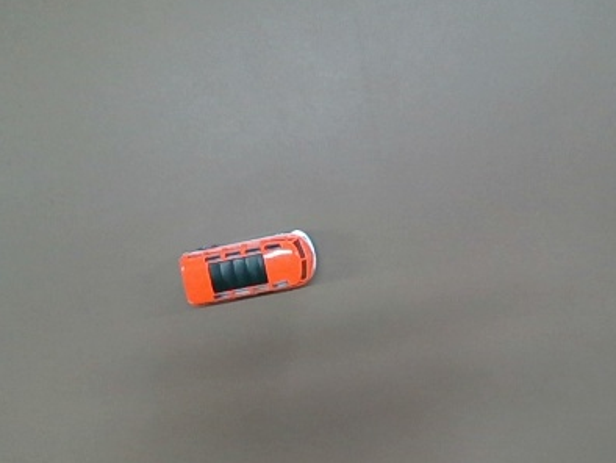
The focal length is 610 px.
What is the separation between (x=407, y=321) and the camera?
590mm

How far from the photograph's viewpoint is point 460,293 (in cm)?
58.5

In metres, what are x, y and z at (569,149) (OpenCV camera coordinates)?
(0.248, -0.077, 0.569)

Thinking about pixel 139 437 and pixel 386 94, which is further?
pixel 139 437

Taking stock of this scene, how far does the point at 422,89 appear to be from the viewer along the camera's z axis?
568 mm

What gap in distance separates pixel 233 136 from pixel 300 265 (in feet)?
0.45

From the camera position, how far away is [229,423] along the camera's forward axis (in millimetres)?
604

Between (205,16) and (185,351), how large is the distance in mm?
317

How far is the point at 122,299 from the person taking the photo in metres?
0.59

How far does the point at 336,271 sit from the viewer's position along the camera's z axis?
58.8 cm

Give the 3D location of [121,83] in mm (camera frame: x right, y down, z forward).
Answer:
(-173, -136, 575)

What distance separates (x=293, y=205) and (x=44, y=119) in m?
0.25

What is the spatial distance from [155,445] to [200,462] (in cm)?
4.9

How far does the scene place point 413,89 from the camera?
56.9 cm

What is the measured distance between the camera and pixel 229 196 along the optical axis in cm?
58.3

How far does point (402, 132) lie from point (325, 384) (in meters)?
0.26

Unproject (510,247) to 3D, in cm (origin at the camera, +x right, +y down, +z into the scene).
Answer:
(19.6, 1.6, 58.0)

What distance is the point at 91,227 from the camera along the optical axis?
58.9 cm

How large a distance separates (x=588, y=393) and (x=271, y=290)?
13.26 inches

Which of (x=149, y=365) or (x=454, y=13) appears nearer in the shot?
(x=454, y=13)
